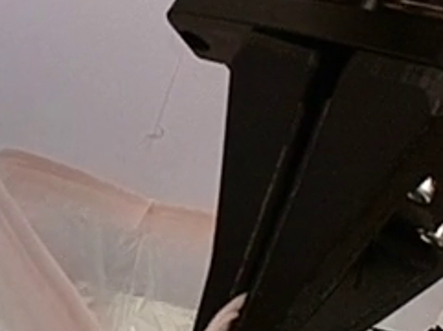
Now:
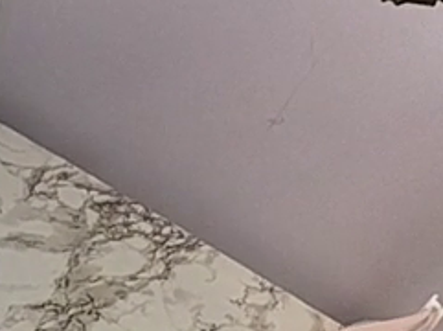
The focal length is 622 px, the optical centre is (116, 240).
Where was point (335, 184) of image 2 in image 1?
hidden
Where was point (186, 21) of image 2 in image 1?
[25, 53]
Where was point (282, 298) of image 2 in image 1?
hidden
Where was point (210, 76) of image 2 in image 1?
[68, 107]
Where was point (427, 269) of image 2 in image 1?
hidden
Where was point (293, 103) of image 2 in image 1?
[169, 111]
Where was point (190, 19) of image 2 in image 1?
[28, 50]
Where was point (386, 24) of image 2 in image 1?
out of view
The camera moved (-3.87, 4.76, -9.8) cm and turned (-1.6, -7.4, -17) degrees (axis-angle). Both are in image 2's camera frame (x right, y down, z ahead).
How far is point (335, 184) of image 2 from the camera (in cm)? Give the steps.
In image 1: hidden, so can't triangulate
Depth by eye ≈ 74.7 cm
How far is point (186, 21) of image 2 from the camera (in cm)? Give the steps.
In image 1: (25, 53)
Lens distortion: too large to triangulate
Depth by eye ≈ 75.1 cm
